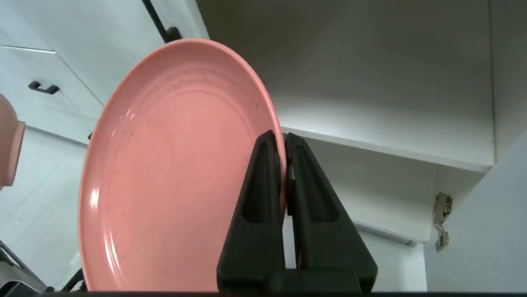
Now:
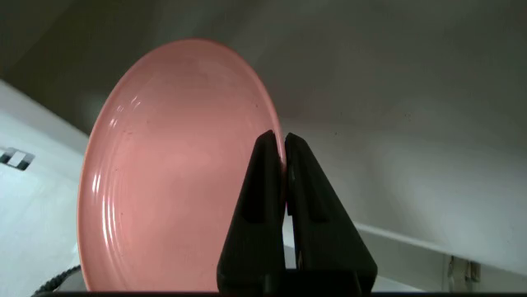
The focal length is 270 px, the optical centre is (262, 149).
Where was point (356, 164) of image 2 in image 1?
[384, 110]
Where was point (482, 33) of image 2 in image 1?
[450, 54]
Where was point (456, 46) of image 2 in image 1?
[437, 59]
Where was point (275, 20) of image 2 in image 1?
[335, 41]
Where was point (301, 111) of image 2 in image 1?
[353, 87]
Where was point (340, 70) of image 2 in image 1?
[375, 68]
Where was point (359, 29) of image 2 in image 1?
[385, 49]
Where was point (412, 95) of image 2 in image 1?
[413, 80]
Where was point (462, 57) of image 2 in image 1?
[440, 64]
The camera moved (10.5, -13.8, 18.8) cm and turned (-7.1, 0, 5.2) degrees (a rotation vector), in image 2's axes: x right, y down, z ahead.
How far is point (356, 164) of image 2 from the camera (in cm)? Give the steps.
Match in image 1: (384, 110)
Lens distortion: small
With the camera's turn undone = (384, 110) rotated by (7.1, 0, -5.2) degrees = (382, 64)
Parallax in y = 64 - 164 = -100 px
Pixels from centre = 64 - 149 = -85 px
Depth = (focal length * move down - pixels from centre * move ahead) / parallax = (270 * (-13.8) - (-85) * 18.8) / (-100) = (-3726 - (-1598)) / (-100) = -2128 / (-100) = 21.3 cm
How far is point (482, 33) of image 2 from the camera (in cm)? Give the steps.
Match in image 1: (450, 54)
Lens distortion: small
With the camera's turn undone = (450, 54) rotated by (7.1, 0, -5.2) degrees = (449, -4)
Parallax in y = -4 - 33 = -37 px
Pixels from centre = -4 - 149 = -153 px
Depth = (focal length * move down - pixels from centre * move ahead) / parallax = (270 * (-13.8) - (-153) * 18.8) / (-37) = (-3726 - (-2876.4)) / (-37) = -849.6 / (-37) = 23.0 cm
